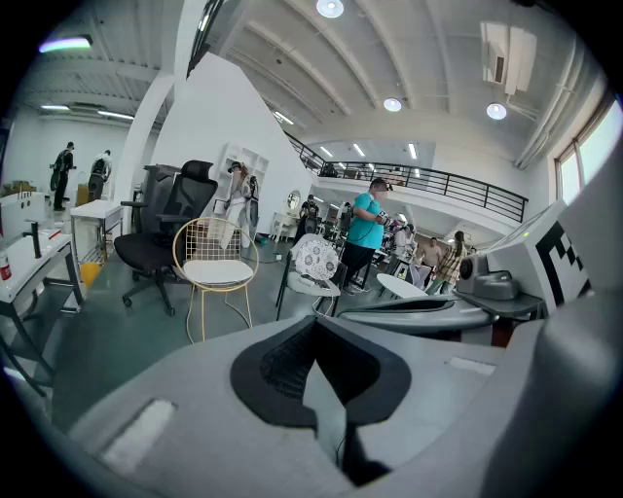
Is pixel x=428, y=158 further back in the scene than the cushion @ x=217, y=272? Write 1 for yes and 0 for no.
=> 1
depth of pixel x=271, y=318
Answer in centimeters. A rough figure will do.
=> 118
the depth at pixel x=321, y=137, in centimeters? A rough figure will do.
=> 519
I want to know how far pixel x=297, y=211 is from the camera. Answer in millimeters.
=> 4142
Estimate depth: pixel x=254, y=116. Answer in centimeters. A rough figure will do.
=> 244
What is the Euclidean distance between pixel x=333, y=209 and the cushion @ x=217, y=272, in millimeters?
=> 5947
